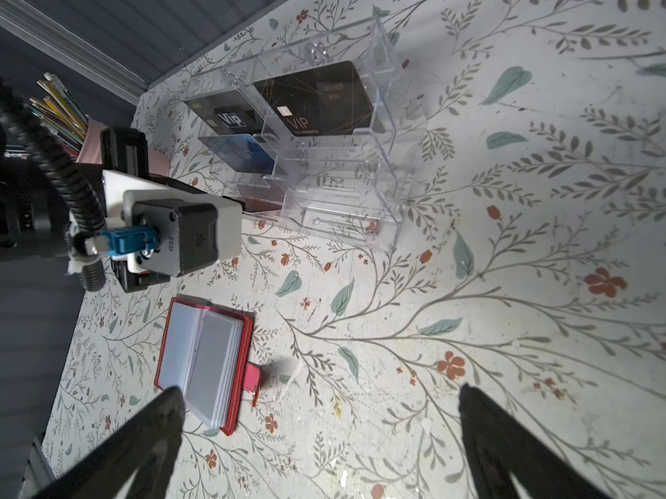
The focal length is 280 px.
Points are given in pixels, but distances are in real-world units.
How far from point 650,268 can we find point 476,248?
0.078 meters

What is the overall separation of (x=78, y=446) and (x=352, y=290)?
0.531m

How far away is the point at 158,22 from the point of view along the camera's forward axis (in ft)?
1.572

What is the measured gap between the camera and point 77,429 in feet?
1.466

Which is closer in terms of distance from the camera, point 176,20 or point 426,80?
point 426,80

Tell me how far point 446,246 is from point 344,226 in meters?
0.087

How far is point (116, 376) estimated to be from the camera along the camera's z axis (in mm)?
415

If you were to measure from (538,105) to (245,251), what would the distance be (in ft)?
0.925

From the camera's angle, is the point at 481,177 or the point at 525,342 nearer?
the point at 525,342

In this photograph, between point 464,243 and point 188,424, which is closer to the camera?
point 464,243

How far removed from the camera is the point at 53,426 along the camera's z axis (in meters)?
0.504

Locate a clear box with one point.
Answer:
(370, 181)

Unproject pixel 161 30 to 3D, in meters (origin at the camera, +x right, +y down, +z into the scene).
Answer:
(-0.314, -0.374, 0.497)

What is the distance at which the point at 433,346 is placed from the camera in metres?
0.190

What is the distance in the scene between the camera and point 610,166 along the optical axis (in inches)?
6.29

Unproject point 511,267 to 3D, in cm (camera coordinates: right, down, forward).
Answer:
(11.0, 1.0, 17.6)

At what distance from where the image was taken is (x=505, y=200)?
184 mm

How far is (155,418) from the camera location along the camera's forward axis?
2.95 inches
